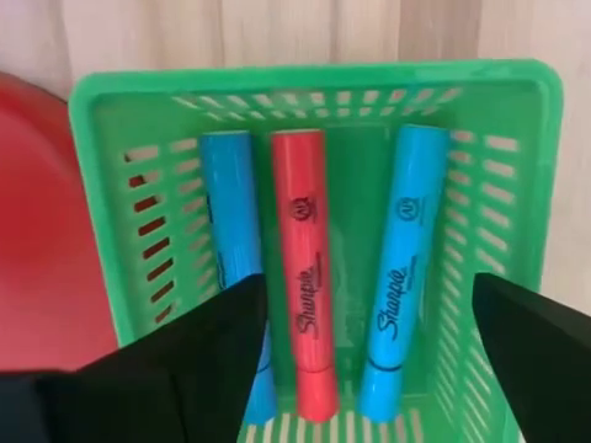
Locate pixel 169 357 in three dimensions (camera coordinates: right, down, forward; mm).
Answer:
(-19, 21, 64)

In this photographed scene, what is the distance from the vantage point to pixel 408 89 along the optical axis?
0.094 m

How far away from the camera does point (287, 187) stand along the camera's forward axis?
134mm

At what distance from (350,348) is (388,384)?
22 millimetres

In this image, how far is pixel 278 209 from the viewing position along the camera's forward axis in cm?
14.0

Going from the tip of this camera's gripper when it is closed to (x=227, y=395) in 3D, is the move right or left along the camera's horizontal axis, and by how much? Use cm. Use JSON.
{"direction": "left", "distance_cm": 3.5}

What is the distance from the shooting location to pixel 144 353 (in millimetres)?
66

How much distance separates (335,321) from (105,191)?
0.335ft

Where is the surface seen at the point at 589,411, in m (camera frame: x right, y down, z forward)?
(0.049, 0.032, 0.060)

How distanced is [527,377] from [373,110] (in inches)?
3.49

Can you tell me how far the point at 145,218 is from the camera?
0.386 ft

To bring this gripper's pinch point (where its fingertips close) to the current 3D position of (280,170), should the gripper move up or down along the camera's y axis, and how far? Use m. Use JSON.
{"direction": "up", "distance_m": 0.037}

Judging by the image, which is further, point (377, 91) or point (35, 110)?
point (35, 110)

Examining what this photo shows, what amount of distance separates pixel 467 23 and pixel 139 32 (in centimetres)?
11.4

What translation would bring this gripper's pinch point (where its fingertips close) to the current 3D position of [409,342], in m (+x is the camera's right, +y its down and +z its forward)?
(0.022, 0.027, 0.043)

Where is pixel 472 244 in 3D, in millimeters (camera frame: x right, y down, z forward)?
(58, 7, 124)

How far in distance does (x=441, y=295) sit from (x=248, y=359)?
0.092 m

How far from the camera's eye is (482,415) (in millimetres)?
123

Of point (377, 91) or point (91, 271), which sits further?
point (91, 271)

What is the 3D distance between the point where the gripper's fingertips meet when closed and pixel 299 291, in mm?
44

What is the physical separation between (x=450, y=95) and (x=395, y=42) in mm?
41

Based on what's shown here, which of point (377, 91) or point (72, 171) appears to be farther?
point (72, 171)

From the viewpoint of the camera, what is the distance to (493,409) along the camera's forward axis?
0.116 metres

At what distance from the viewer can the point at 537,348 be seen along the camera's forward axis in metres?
0.074

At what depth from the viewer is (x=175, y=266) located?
133 millimetres
